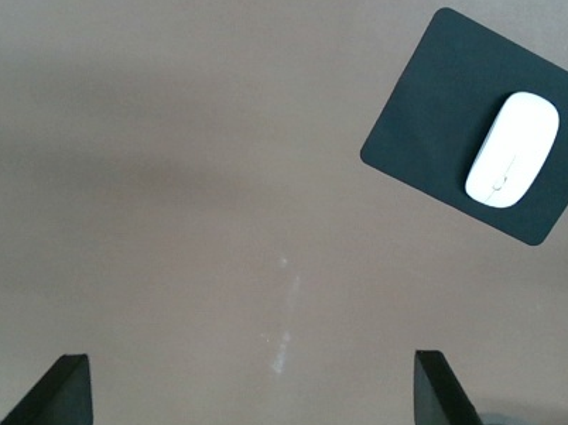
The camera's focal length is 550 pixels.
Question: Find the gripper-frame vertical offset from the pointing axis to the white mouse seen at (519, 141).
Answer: Up: 45mm.

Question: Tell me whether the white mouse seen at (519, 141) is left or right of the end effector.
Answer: Right.

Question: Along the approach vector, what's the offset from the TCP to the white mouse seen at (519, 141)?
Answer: 340mm.

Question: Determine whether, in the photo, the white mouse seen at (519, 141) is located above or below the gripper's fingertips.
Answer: Above.

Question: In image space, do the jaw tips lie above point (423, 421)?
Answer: Yes.

